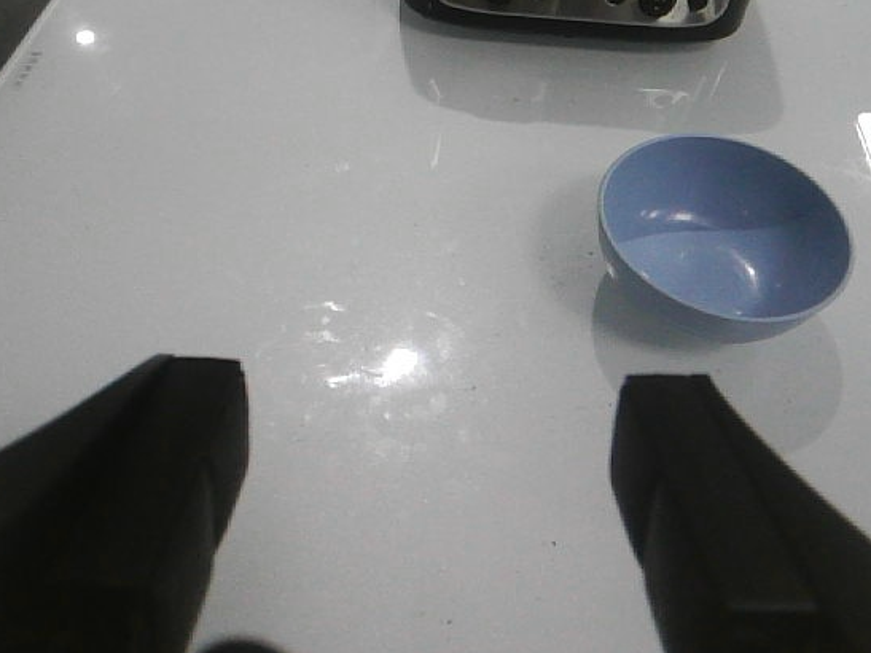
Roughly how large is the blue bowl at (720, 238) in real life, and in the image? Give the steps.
Physical span ≈ 13.2 cm
Edges: (604, 180), (835, 295)
Span in the image = √((835 − 604)² + (295 − 180)²) = 258 px
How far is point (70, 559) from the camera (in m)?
0.075
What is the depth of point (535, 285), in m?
0.460
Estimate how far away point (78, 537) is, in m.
0.078
